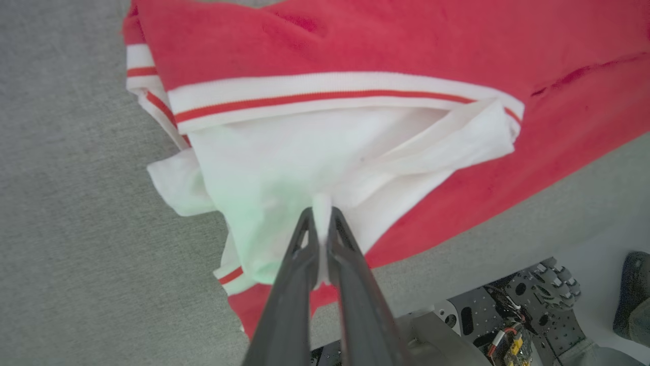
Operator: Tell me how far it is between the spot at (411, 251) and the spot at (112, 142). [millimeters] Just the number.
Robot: 187
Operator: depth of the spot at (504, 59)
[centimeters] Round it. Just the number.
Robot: 15
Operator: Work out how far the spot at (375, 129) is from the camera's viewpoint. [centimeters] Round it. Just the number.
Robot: 13
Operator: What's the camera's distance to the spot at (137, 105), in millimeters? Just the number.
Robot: 123
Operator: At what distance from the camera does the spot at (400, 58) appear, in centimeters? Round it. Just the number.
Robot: 13
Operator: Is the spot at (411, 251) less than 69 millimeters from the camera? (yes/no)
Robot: no
